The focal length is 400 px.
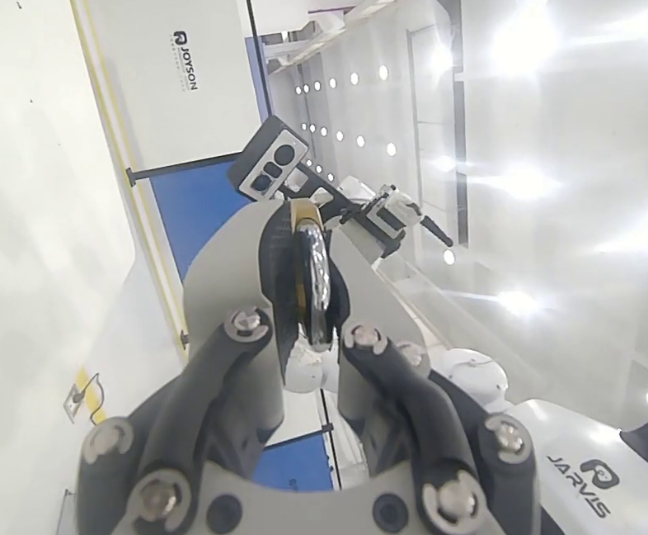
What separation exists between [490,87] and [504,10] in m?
0.890

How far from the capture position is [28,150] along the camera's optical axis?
0.364 metres

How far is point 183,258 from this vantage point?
3250 millimetres

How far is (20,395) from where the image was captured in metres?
0.297

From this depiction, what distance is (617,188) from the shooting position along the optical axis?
4.035m

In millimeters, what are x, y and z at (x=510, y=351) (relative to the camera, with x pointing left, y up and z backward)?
(-2614, -1170, -5582)

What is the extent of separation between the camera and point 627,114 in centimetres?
375.3

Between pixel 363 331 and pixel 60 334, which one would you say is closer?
pixel 363 331

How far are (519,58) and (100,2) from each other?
14.584 ft

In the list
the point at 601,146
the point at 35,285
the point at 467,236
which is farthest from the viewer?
the point at 467,236

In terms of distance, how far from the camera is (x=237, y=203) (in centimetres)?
319.5

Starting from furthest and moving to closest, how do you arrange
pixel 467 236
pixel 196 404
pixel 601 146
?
pixel 467 236, pixel 601 146, pixel 196 404

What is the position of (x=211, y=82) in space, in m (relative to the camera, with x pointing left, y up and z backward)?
(0.822, 1.343, -2.766)

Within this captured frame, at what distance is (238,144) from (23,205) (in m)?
2.840

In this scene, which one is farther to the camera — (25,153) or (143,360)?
(143,360)

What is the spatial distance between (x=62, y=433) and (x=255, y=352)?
1.721 m

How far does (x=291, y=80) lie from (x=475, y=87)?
4.171 meters

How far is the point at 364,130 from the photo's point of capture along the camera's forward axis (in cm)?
744.5

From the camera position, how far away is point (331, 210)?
14.50 inches

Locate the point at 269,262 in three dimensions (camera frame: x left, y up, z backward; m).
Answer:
(0.015, 0.001, -0.111)

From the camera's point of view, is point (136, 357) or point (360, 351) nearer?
point (360, 351)

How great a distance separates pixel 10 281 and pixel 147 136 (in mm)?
2930

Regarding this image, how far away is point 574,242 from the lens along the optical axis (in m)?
4.542
